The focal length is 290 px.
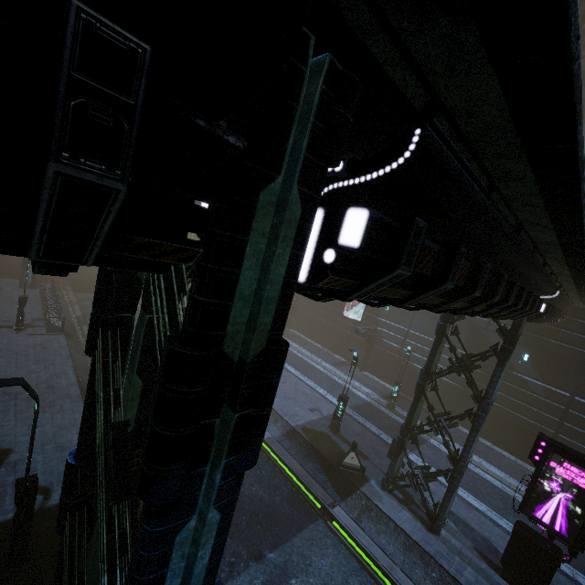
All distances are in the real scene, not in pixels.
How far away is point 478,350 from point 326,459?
16336mm

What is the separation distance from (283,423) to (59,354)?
15263 mm

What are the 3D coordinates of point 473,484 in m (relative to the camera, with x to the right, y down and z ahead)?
(10.66, 11.36, 17.27)

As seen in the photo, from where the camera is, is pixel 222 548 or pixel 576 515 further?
pixel 576 515

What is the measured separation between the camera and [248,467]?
9.39 feet

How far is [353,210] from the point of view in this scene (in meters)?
2.60

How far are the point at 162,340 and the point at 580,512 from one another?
52.6ft

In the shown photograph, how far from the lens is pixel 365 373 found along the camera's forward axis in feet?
100

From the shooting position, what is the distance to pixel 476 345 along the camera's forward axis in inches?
956

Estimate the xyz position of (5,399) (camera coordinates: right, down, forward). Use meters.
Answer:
(-13.81, 5.18, 14.09)

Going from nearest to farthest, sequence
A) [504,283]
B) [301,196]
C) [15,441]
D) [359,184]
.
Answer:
1. [301,196]
2. [359,184]
3. [504,283]
4. [15,441]

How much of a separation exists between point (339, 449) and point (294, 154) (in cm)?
1832

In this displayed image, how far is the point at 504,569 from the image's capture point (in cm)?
1202

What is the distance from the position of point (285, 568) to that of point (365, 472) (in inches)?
243

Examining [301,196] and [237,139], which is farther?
[301,196]

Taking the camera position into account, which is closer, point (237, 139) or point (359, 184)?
point (237, 139)

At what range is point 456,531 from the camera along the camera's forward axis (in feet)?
44.6

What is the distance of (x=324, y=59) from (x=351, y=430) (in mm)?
20721

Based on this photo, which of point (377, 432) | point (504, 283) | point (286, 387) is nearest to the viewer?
point (504, 283)

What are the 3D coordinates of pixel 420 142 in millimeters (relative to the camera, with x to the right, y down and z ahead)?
(966, -1140, 2217)

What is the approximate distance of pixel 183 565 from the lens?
8.90 feet

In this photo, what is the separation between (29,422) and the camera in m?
13.2

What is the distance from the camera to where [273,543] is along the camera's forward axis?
11914 mm
